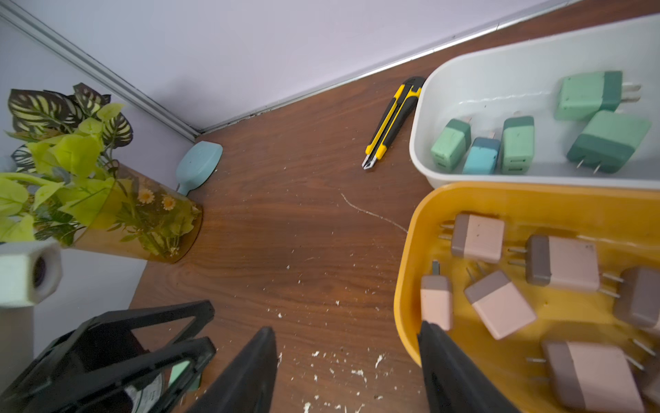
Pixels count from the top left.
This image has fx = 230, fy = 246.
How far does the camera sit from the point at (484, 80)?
Approximately 29.0 centimetres
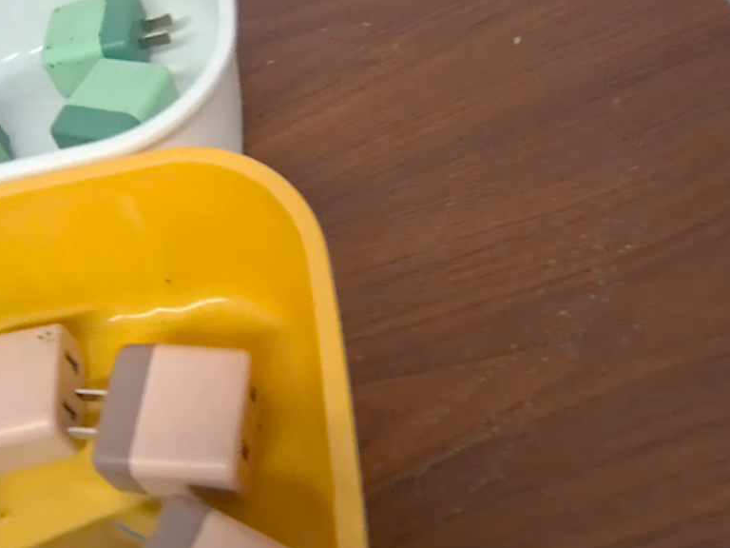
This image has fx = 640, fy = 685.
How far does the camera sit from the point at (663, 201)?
Approximately 26.8 centimetres
